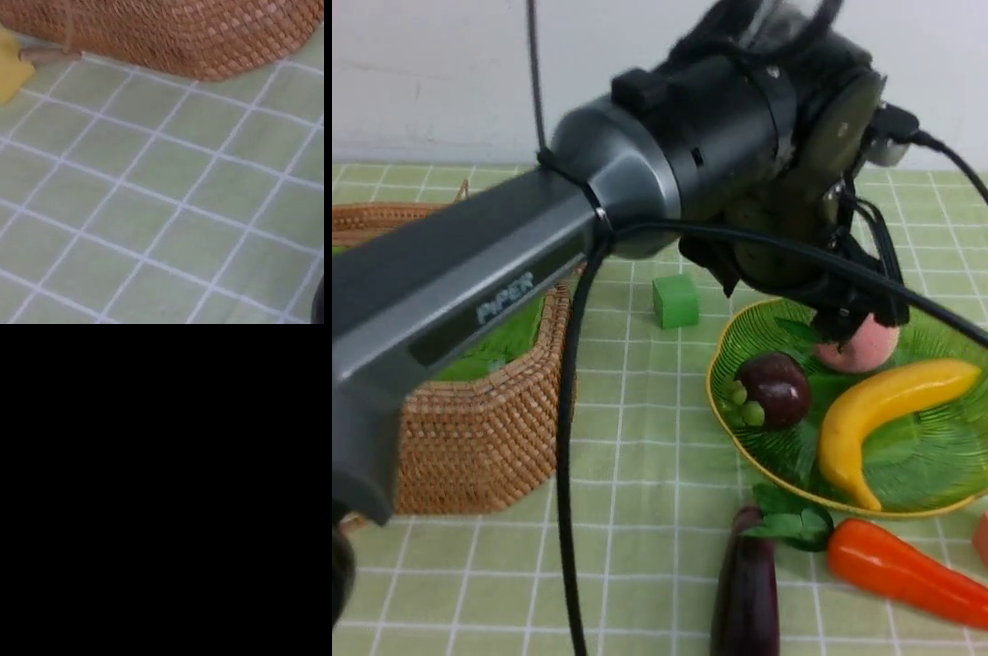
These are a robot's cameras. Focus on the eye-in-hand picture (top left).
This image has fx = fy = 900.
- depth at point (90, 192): 57.3 centimeters
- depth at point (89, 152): 59.6 centimeters
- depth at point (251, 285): 48.5 centimeters
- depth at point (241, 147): 55.1 centimeters
